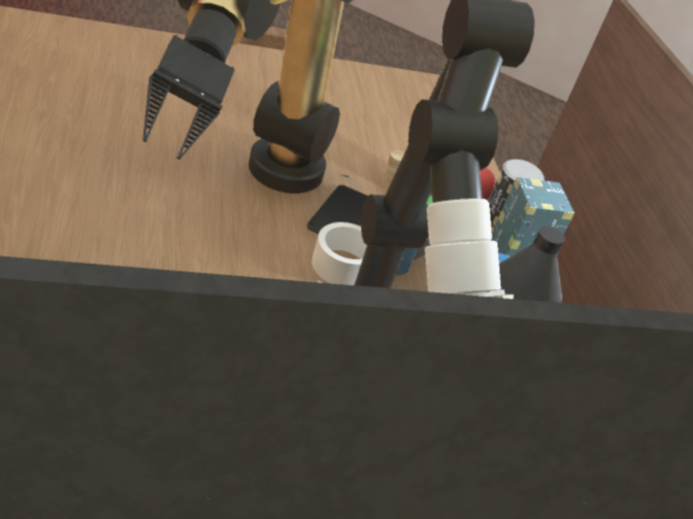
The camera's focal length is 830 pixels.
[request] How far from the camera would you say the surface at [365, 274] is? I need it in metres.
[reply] 1.11 metres
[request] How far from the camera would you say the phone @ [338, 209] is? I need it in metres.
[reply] 1.38 metres
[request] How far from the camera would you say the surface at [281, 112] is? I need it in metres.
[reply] 1.33 metres
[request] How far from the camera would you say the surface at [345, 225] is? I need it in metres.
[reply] 1.28 metres
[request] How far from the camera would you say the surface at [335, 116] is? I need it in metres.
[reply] 1.37 metres
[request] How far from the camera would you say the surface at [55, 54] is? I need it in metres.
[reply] 1.55 metres
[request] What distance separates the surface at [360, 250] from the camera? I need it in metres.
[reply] 1.30 metres
